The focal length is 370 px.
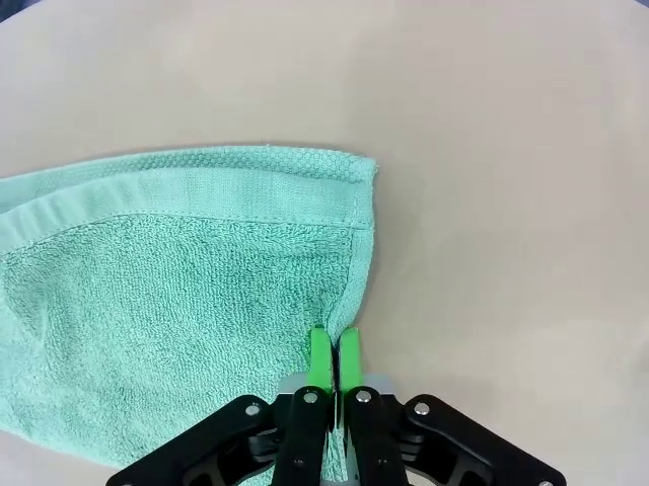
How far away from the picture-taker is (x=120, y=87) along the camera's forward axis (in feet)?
0.443

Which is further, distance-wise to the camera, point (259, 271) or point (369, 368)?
point (369, 368)

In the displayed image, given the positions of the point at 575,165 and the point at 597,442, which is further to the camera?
the point at 597,442

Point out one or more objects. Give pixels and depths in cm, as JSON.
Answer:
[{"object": "green towel", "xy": [173, 274], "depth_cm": 13.7}]

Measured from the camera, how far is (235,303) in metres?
0.138

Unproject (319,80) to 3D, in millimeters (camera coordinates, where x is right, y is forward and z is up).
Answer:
(-2, 132, 66)

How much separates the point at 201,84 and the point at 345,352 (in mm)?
119

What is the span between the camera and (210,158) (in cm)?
13.4

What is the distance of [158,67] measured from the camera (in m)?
0.133

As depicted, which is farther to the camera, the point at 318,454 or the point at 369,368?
the point at 369,368

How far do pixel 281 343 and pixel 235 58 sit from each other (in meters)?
0.116

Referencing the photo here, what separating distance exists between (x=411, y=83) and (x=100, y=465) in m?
0.269

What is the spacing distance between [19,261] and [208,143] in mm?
113

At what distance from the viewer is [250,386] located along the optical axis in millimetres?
145

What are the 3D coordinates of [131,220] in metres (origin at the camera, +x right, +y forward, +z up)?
(-0.078, 0.133, 0.012)

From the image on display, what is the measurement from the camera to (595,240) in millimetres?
140

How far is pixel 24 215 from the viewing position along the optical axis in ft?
0.432

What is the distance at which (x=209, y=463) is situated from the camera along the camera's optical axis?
0.262ft
